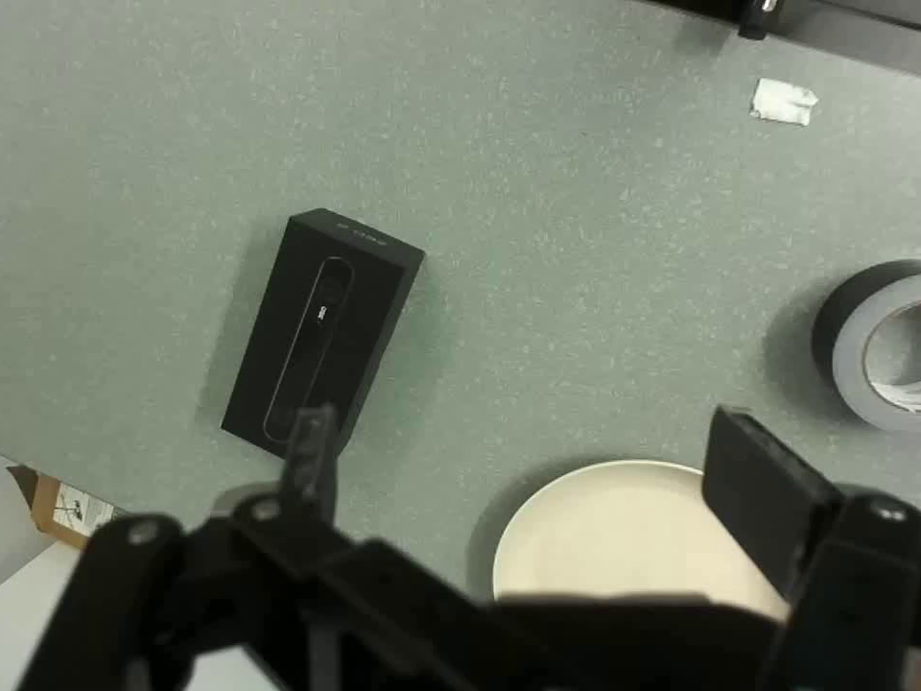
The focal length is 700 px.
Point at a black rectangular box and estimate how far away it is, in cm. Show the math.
Pixel: (322, 325)
Edges: (268, 452), (362, 224)
Size in the image = √((362 - 268)² + (452 - 224)²) = 247 px
Physical size ≈ 21.4 cm
Distance = focal length · physical size / size in the image = 700 · 21.4 / 247 = 60.6 cm
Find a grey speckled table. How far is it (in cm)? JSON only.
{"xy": [580, 239], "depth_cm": 57.2}
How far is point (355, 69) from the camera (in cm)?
58.4
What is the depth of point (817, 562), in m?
0.094
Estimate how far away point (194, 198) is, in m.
0.659
